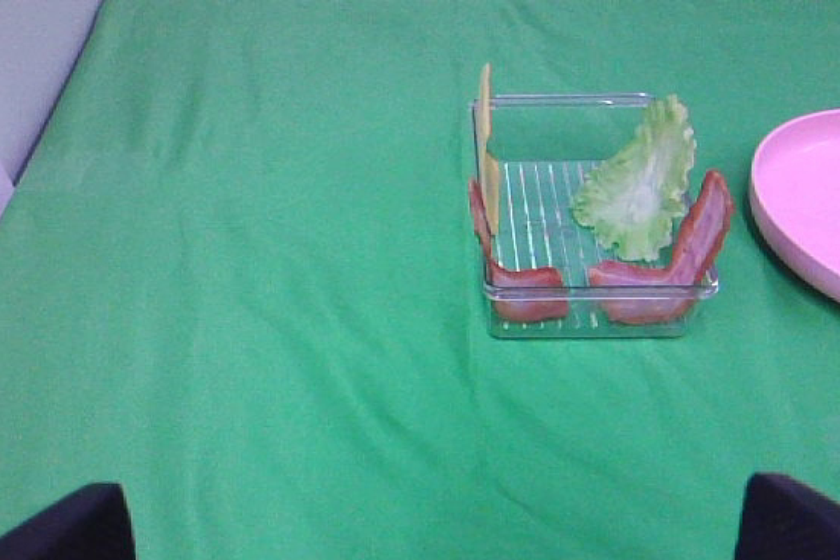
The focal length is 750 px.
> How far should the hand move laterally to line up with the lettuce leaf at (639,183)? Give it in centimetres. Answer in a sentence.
Compared with the fingertips, the lettuce leaf at (639,183) sits off to the side by 14.6 centimetres to the right.
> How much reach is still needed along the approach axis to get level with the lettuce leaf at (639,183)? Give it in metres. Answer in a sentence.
The forward offset of the lettuce leaf at (639,183) from the gripper's fingertips along the tool axis is 0.417 metres.
